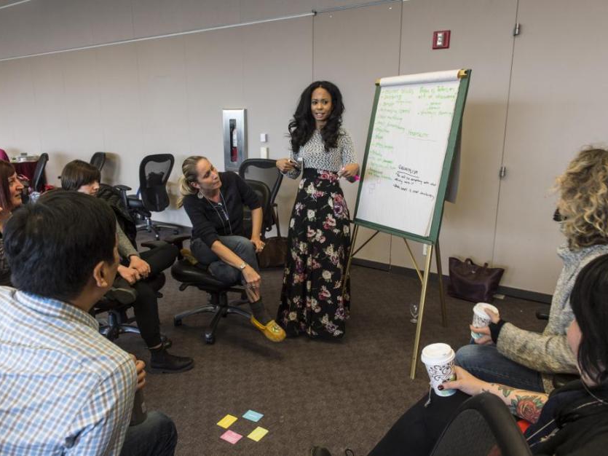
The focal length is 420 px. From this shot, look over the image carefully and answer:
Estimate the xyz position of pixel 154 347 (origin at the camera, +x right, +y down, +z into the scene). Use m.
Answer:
(-0.82, 0.65, 2.30)

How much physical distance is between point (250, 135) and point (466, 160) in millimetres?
2216

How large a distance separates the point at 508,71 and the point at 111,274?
121 inches

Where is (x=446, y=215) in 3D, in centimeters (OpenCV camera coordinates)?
(118, -11, 348)

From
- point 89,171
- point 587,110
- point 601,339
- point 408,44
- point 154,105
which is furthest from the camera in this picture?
point 154,105

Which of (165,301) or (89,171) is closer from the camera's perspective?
(89,171)

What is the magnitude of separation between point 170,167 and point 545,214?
371cm

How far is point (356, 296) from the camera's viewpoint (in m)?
3.32

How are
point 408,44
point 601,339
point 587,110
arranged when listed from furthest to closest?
point 408,44 > point 587,110 > point 601,339

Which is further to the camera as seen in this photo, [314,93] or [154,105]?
[154,105]

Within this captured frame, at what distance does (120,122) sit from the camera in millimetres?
5487

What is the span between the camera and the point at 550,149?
2.97 metres

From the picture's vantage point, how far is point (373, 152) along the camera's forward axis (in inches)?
99.9

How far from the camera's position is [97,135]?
5768 mm

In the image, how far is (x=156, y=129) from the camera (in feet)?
17.0

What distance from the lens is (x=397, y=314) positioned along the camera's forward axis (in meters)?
2.99

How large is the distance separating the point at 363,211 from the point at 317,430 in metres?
1.27

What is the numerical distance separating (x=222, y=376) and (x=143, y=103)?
405 centimetres

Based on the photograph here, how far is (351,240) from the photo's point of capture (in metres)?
2.64

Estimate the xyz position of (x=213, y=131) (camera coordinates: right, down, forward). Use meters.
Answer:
(-1.01, -1.08, 4.71)

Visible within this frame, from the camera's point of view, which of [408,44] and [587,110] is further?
[408,44]

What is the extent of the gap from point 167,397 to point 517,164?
9.16 ft

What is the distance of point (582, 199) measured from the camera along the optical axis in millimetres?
1284
